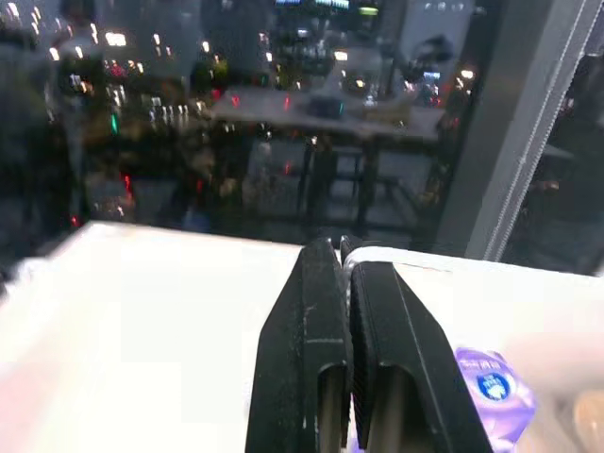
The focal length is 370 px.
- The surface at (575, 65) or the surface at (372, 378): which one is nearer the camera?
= surface at (372, 378)
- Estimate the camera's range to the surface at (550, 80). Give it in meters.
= 0.636
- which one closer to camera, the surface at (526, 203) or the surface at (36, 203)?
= surface at (526, 203)
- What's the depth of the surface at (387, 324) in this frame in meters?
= 0.067
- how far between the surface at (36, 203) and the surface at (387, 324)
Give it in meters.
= 1.045
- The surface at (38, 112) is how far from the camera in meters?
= 0.839
